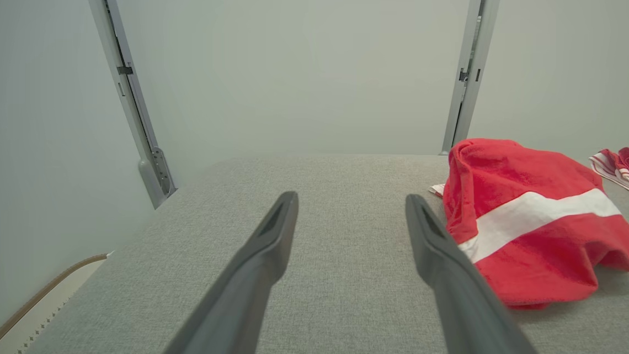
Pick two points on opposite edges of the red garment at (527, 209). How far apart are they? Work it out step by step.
True span ≈ 17.2 cm
Opposite edges: (482, 138), (584, 298)
Apparent span = √((584 - 482)² + (298 - 138)²) = 190 px
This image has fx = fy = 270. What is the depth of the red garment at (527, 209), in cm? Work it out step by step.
Depth = focal length · true span / apparent span = 270 · 17.2 / 190 = 24.4 cm
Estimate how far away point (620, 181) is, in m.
0.441
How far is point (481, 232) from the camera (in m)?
0.263
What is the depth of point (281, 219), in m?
0.090
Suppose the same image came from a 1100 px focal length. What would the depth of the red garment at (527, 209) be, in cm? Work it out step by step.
Depth = focal length · true span / apparent span = 1100 · 17.2 / 190 = 99.6 cm
